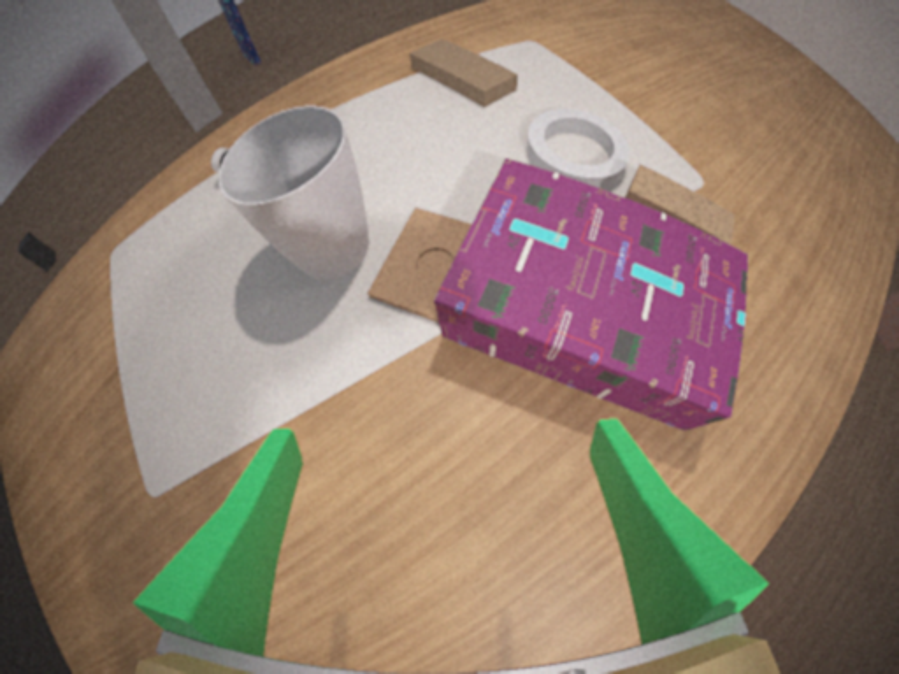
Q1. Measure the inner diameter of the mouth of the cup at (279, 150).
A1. 9.5cm

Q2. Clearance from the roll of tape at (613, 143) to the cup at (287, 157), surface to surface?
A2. 17.5cm

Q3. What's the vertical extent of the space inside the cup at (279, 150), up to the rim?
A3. 12.4cm

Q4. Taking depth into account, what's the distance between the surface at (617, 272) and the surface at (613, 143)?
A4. 19.9cm

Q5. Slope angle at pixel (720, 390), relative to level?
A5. 0 degrees

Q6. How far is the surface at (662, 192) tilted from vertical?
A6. 90 degrees

